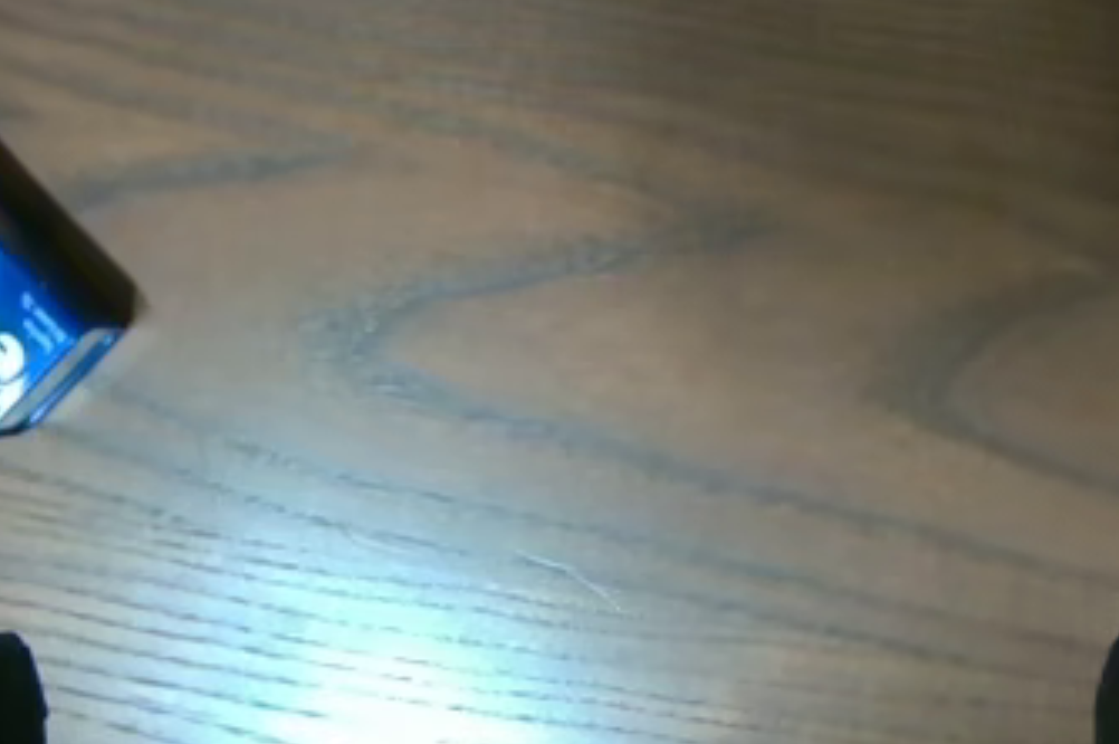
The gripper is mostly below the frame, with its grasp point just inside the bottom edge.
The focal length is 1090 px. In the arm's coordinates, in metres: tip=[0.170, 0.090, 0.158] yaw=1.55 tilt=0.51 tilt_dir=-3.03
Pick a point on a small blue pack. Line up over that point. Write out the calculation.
Small blue pack: pixel (5, 326)
Spot straight below the gripper: (609, 514)
Error right in the image ≈ -0.139 m
Error up in the image ≈ 0.043 m
Image right, in the arm's axes = (cos(yaw), sin(yaw)) = (cos(1.55), sin(1.55)) = (0.021, 1.000)
Image up, in the arm's axes = (-sin(yaw), cos(yaw)) = (-1.000, 0.021)
Move = error right * image right + error up * image up = -0.139 * (0.021, 1.000) + 0.043 * (-1.000, 0.021) = (-0.046, -0.138) m
New position = tip + move = (0.170, 0.090) + (-0.046, -0.138) = (0.124, -0.048) m
Distance to move = sqrt((-0.046)^2 + (-0.138)^2) = 0.145 m
Lined up before moving (within 0.02 m)? 0.145 >= 0.02, so no
